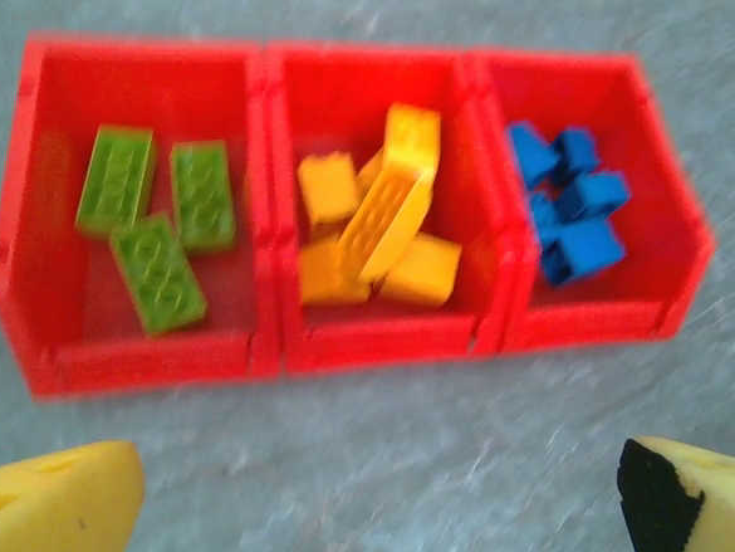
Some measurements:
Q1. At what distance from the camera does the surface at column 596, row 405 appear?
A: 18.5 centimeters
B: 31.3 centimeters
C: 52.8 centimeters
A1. B

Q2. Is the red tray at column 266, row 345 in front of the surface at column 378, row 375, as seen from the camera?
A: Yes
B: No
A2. A

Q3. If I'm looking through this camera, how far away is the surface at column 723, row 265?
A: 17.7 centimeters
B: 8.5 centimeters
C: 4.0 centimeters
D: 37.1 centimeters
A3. D

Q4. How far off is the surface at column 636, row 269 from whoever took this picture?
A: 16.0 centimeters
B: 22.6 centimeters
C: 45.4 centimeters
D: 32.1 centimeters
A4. D

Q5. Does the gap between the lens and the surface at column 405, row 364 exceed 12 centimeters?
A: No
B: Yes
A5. B

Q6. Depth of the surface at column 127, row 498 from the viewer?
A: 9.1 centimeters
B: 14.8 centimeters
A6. A

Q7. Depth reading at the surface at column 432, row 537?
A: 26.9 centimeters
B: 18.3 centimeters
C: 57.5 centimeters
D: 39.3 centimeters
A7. A

